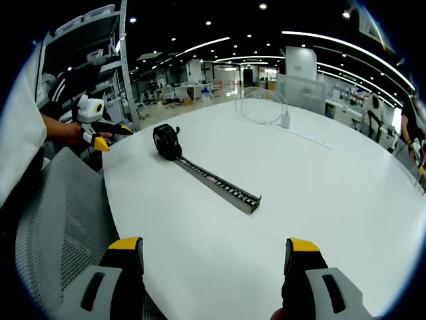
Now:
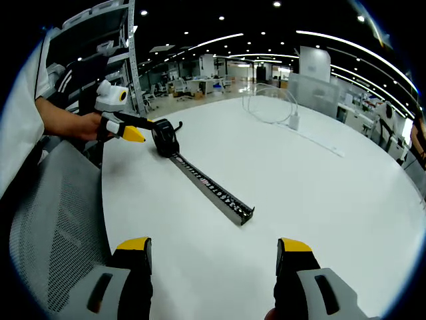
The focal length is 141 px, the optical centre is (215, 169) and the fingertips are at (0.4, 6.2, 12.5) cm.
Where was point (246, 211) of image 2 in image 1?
[254, 200]
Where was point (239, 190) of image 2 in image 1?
[245, 183]
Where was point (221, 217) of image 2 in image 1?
[230, 208]
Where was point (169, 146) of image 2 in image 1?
[172, 149]
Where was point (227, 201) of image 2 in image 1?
[236, 193]
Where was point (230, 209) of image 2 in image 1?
[239, 200]
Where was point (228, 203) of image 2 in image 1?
[237, 195]
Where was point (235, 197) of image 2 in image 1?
[242, 190]
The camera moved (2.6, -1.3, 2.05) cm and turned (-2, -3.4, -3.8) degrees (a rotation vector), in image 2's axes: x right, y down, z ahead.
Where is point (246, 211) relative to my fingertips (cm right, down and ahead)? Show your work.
Same point in image 1: (254, 200)
Lens distortion: small
Without the rotation = (254, 200) rotated by (2, 3.4, 3.8) degrees = (261, 198)
Disparity in x = 261 - 246 = 15 px
Pixels from centre = 261 - 215 = 46 px
Depth = (focal length × move right - pixels from centre × move ahead) / disparity = (141 × 2.6 - 46 × 2.05) / 15 = (366.6 - 94.3) / 15 = 272.3 / 15 = 18.2 cm
Right of the camera ≈ 4.3 cm
Down from the camera ≈ 5.7 cm
Offset = (right, down, depth) - fingertips = (4.3, 5.7, 18.2) - (0.4, 6.2, 12.5) = (3.9, -0.5, 5.7) cm
Would closing now pinch that exact spot? no
